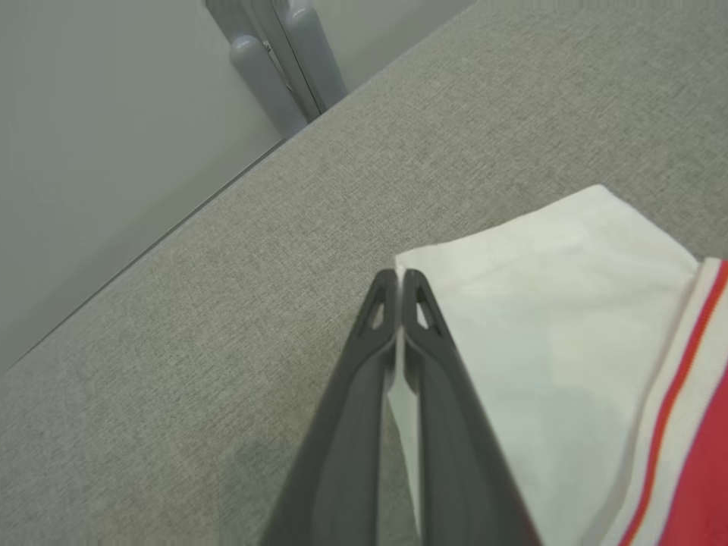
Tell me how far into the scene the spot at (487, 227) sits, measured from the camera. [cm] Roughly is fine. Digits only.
16
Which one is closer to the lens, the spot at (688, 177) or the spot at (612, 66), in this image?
spot at (688, 177)
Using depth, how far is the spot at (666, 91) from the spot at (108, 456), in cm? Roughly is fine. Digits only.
30
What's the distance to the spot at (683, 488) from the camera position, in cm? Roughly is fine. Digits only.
11
